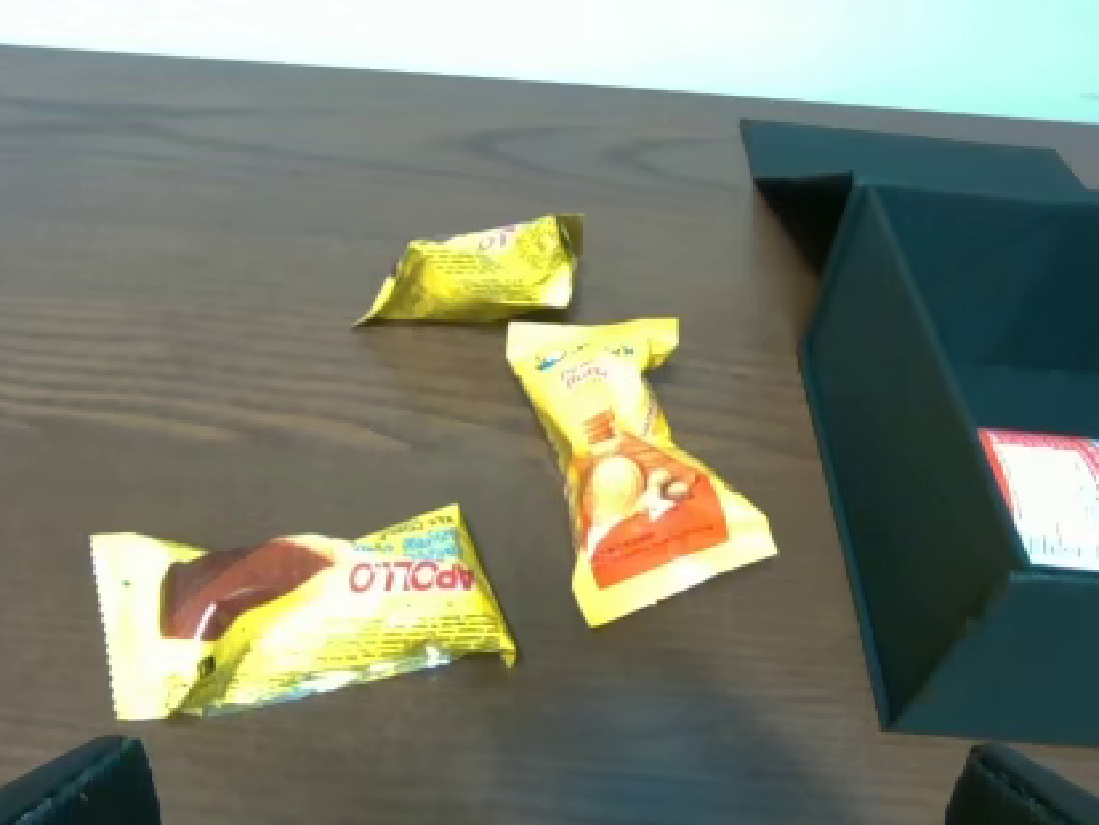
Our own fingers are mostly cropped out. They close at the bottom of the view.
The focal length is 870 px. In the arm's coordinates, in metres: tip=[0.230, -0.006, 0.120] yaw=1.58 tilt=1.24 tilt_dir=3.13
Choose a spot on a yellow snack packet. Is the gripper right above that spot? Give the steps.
Yellow snack packet: pixel (496, 275)
Going straight down, the gripper lands: below the picture
Offset right in the picture ~ -0.014 m
Offset up in the picture ~ 0.270 m
Picture right, in the arm's axes = (cos(yaw), sin(yaw)) = (cos(1.58), sin(1.58)) = (-0.009, 1.000)
Picture up, in the arm's axes = (-sin(yaw), cos(yaw)) = (-1.000, -0.009)
Move = offset right * picture right + offset up * picture up = -0.014 * (-0.009, 1.000) + 0.270 * (-1.000, -0.009) = (-0.270, -0.016) m
Goal = tip + move = (0.230, -0.006) + (-0.270, -0.016) = (-0.040, -0.022) m
Length of the move = sqrt((-0.270)**2 + (-0.016)**2) = 0.270 m
Lined up (within 0.02 m)? 0.270 >= 0.02, so no
